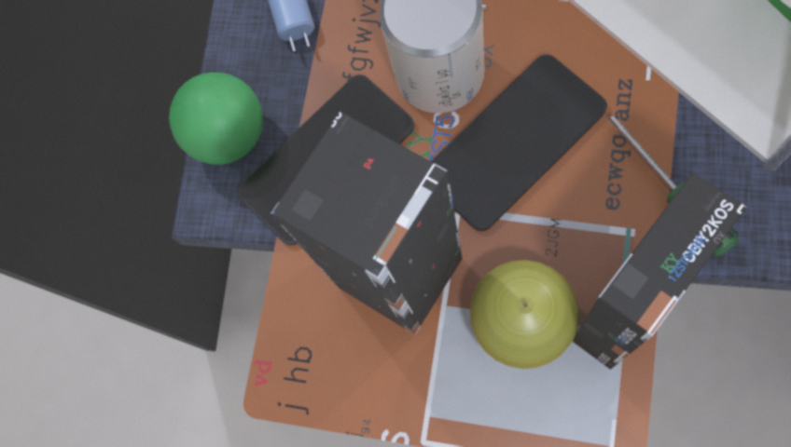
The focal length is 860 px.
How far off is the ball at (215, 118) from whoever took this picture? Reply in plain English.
Its depth is about 653 mm.
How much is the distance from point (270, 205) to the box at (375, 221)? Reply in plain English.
The distance is about 247 mm.
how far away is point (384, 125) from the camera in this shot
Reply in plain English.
It's 701 mm away.
